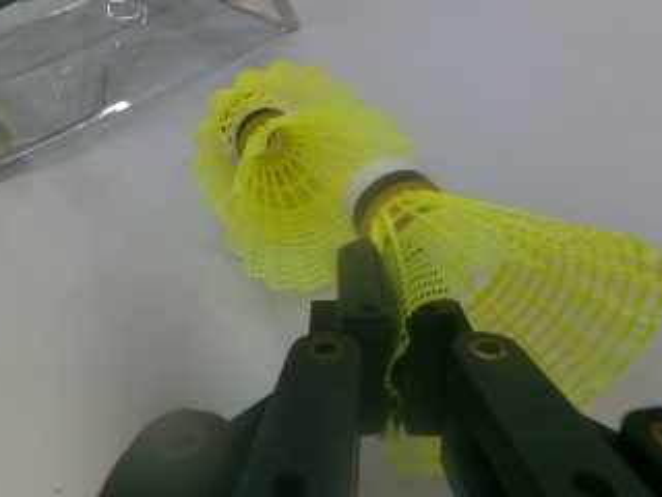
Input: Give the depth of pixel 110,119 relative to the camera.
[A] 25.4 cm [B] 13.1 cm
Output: A
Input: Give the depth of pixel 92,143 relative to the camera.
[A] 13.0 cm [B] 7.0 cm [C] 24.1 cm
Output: C
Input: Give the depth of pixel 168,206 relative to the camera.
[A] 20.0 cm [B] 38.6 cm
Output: A
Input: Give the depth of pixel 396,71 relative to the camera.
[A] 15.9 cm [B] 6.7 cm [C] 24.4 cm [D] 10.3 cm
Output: C
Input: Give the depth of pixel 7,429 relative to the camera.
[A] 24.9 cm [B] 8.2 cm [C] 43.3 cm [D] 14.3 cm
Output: D
